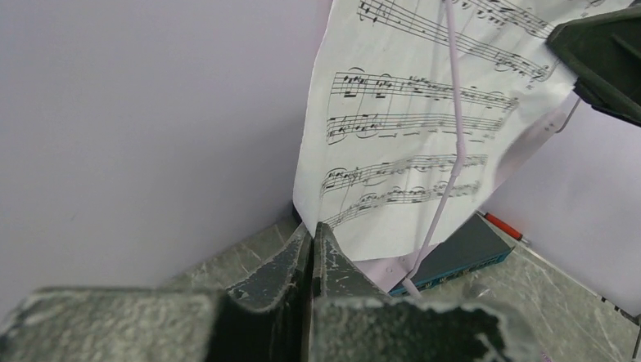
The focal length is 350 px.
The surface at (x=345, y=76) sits 0.129 m from the camera.
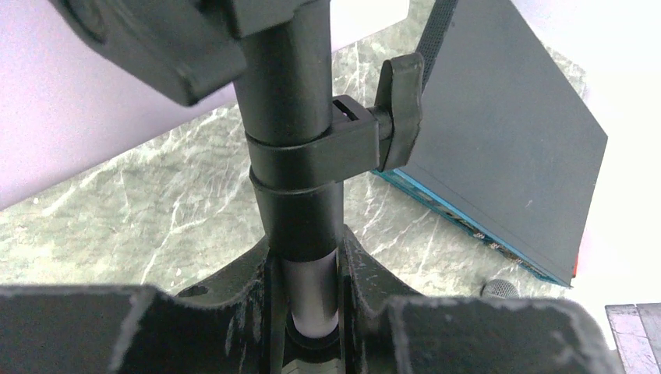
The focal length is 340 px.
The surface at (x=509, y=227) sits 0.461 m from the camera.
